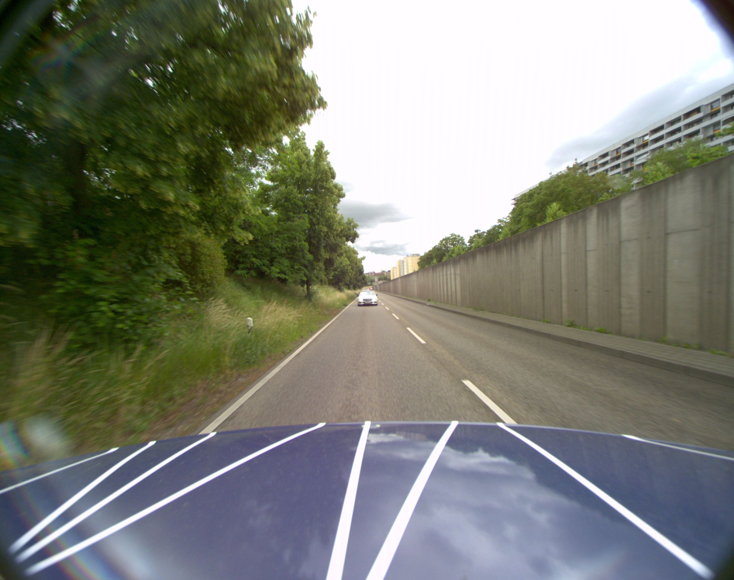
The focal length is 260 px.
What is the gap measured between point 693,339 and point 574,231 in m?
3.66

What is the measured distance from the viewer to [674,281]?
4.98 metres

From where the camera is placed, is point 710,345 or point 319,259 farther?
point 319,259

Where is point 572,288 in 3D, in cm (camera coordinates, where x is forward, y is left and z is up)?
(751, -594, 14)

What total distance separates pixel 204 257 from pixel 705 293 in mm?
11254

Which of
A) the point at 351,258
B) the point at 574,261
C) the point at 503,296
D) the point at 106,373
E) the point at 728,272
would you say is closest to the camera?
the point at 106,373

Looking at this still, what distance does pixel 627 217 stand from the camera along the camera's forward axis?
5.80m

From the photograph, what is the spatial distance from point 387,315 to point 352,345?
8220mm

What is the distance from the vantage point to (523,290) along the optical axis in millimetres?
9858

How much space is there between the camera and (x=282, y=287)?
1828cm

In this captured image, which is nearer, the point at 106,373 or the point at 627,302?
the point at 106,373

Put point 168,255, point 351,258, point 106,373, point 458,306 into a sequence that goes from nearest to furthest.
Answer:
point 106,373
point 168,255
point 458,306
point 351,258

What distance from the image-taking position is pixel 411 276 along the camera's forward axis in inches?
1386

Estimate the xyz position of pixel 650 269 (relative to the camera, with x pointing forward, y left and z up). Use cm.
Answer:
(538, -588, 49)

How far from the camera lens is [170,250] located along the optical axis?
637cm

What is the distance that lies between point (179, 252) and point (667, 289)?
37.5ft

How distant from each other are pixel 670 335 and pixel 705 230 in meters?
2.03

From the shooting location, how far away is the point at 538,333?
25.5ft

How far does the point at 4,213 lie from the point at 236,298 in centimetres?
793

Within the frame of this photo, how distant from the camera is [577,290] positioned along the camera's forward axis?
7316 mm

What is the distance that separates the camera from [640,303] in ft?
18.5

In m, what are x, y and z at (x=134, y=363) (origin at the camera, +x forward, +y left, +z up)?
(3.86, 3.50, -1.06)

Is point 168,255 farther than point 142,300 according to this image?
Yes
